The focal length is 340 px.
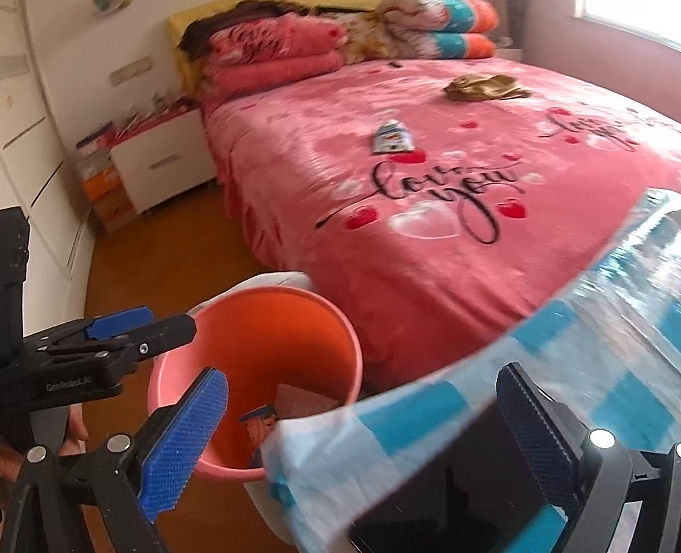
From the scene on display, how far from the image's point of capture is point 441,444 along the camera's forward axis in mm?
167

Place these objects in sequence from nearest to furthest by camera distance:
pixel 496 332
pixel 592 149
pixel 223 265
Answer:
pixel 496 332 → pixel 592 149 → pixel 223 265

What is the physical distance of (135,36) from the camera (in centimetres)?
129.6

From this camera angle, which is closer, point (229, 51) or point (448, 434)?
point (448, 434)

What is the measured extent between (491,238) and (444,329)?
166 mm

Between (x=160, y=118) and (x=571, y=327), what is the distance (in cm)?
186.6

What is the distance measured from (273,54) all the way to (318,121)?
0.695 meters

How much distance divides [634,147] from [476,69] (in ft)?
3.246

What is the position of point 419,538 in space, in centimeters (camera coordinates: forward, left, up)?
(12.8, -3.6, -12.8)

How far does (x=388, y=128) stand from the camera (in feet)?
2.462

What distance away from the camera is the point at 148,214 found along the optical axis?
1658mm

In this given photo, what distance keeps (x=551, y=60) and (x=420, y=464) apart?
313.7cm

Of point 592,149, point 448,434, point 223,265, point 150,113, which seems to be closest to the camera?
point 448,434

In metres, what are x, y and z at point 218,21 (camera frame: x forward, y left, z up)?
(1.185, 0.589, 1.169)

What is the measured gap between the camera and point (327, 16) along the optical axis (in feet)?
5.011

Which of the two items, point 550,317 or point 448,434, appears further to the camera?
point 550,317

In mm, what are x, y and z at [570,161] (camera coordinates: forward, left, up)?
(577, -481, 246)

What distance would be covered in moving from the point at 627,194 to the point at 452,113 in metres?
0.541

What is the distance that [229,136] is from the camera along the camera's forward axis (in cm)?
107.7

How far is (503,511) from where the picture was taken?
12.8 cm

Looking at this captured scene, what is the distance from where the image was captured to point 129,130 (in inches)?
56.32

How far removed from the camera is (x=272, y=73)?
4.393 feet

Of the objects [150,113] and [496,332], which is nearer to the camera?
[496,332]
